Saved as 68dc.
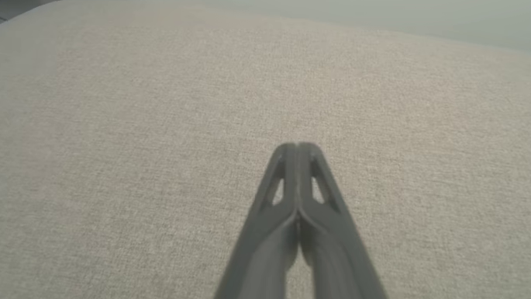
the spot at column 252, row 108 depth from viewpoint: 30 centimeters.
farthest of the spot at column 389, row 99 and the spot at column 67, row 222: The spot at column 389, row 99.
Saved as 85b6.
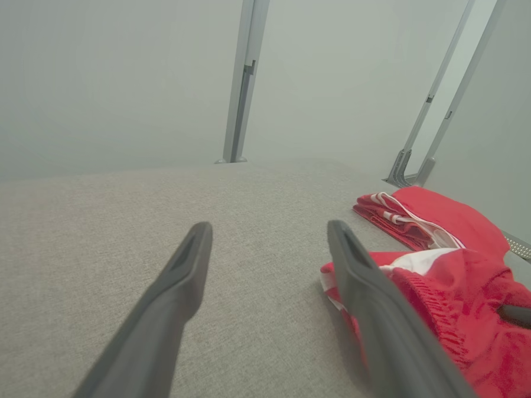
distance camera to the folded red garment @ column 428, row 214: 37 centimeters.
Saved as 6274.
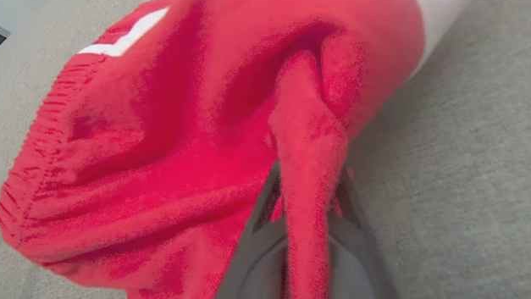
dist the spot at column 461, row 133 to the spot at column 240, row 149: 6 centimeters.
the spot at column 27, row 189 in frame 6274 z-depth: 14 centimeters.
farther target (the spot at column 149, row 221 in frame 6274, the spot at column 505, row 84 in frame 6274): The spot at column 149, row 221 in frame 6274.
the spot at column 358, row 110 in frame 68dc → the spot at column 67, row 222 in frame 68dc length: 21 centimeters.
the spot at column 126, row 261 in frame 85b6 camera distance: 23 centimeters.
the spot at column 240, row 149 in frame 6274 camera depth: 12 centimeters.
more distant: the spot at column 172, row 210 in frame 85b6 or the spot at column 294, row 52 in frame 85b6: The spot at column 294, row 52 in frame 85b6.
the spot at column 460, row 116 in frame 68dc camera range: 30 centimeters.
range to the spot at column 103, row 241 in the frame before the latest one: 25 centimeters.
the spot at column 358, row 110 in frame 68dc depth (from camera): 30 centimeters.
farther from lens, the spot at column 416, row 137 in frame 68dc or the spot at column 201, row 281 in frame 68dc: The spot at column 416, row 137 in frame 68dc.
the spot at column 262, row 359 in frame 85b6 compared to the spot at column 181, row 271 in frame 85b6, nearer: The spot at column 181, row 271 in frame 85b6.
